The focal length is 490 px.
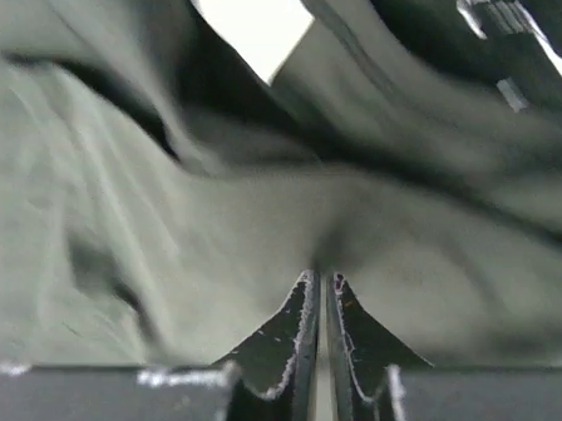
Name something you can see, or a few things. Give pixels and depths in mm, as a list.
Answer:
- white label (251,1): 133 mm

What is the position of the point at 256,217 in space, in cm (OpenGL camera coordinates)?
(-0.8, -0.2, -16.6)

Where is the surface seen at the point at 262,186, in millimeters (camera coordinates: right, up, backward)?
(-5, 8, -157)

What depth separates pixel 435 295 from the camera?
0.492ft

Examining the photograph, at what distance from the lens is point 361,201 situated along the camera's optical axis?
144 mm

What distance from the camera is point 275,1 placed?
12.9cm

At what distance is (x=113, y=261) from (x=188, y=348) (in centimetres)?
5.4

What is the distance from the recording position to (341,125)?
0.137 metres

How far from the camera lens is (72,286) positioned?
0.879 ft

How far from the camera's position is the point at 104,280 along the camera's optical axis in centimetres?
24.8

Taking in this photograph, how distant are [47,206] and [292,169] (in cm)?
14.7

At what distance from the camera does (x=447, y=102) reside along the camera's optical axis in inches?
4.64

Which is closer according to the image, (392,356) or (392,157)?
(392,356)

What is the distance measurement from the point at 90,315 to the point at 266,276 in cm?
13.7

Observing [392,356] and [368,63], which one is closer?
[392,356]

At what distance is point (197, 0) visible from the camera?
0.464 ft

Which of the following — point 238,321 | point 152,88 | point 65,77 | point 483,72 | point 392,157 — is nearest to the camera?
point 483,72

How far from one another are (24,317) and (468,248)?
0.953 feet
